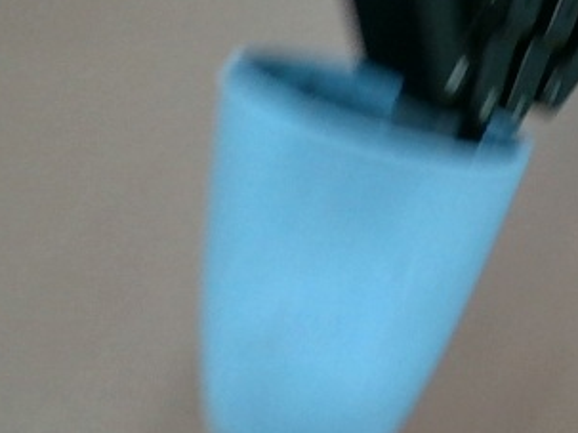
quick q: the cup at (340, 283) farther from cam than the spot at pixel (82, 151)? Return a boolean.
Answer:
false
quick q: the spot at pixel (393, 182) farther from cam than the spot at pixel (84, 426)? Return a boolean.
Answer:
false
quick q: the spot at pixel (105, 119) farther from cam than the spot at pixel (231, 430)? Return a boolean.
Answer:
true
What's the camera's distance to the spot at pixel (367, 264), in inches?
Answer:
8.9 inches
